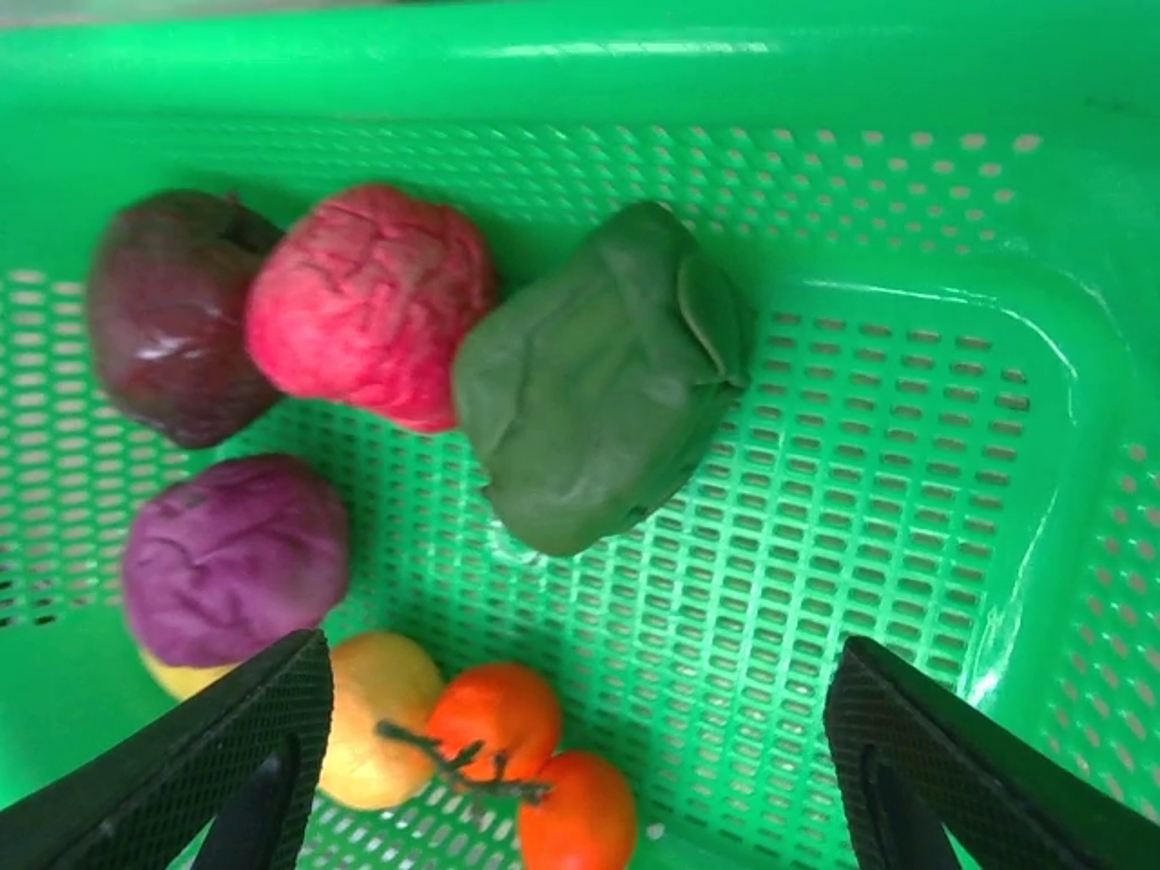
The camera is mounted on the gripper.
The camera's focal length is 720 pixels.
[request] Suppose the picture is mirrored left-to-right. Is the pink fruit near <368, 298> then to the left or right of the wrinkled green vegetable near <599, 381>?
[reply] right
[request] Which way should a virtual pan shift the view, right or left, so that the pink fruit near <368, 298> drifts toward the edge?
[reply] right
